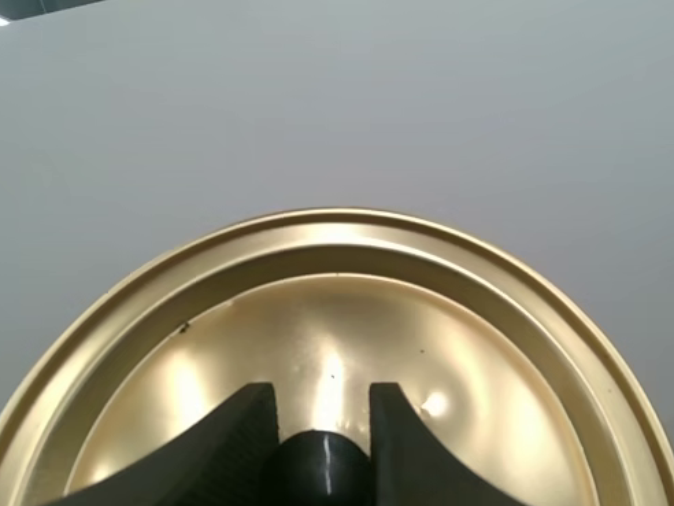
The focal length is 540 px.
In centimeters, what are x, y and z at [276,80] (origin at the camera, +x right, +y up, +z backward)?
(-4.9, 14.1, -44.7)

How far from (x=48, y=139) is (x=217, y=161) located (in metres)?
0.137

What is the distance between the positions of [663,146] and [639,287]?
12.9 centimetres

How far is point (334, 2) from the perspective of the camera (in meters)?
0.437

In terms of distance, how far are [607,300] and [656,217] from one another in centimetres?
8.7

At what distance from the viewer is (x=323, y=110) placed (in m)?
0.450

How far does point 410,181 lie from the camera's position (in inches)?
18.13

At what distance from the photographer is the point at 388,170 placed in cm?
45.9

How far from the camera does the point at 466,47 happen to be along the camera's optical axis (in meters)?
0.441

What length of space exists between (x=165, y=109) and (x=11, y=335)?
24.0 cm

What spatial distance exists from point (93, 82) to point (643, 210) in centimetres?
48.1

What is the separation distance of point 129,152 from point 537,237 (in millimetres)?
357

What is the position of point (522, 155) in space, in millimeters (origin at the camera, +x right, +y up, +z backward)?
(162, 85, -455)

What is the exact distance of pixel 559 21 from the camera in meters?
0.437

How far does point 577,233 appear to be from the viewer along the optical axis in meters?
0.462

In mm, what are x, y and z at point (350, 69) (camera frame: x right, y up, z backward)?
(11, 152, -445)

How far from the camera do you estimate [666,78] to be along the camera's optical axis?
44.3 cm

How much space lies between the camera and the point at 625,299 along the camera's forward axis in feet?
1.548
